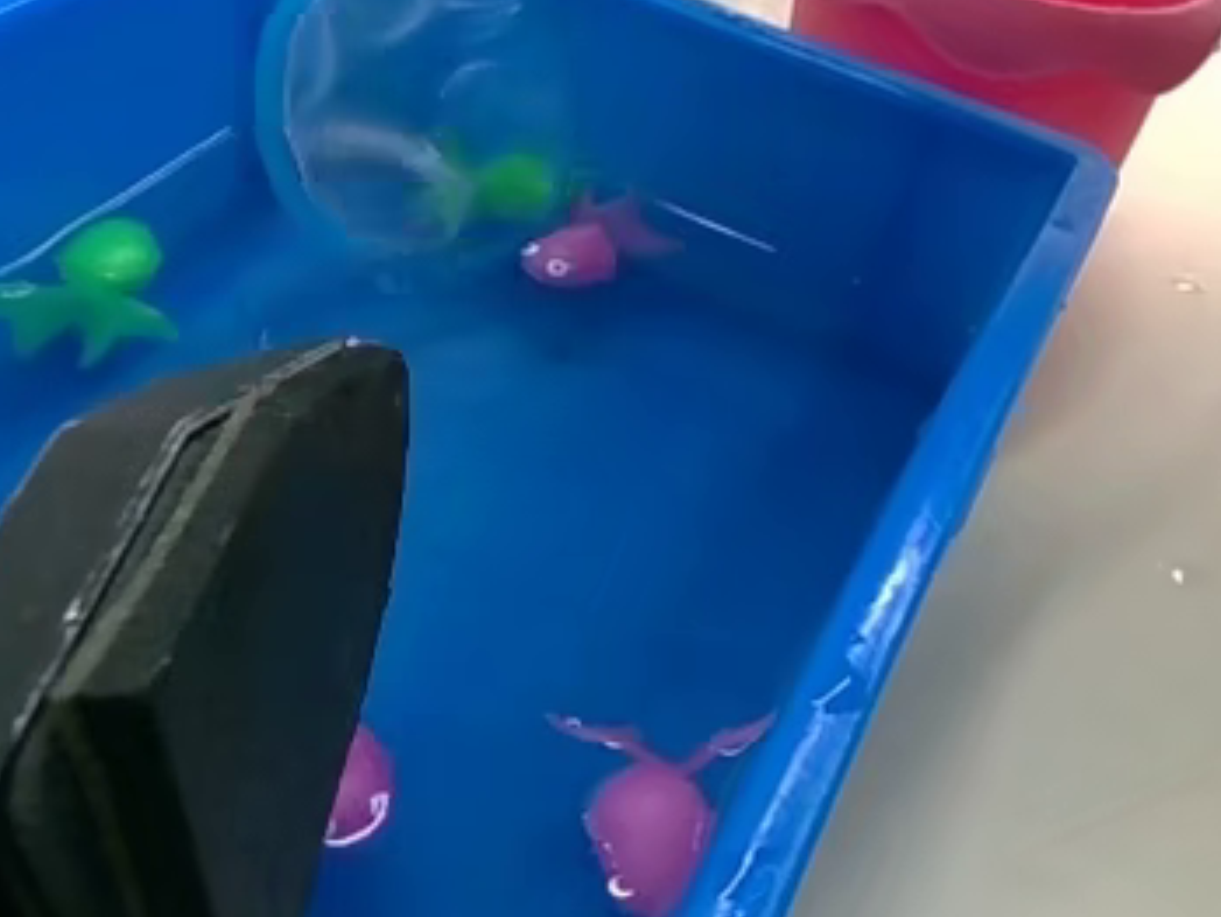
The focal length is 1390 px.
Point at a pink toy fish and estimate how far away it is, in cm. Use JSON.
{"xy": [589, 250], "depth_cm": 31.8}
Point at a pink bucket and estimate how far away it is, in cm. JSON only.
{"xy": [1047, 26], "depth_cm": 30.3}
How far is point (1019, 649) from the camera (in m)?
0.284
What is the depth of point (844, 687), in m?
0.172
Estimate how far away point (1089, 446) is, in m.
0.345
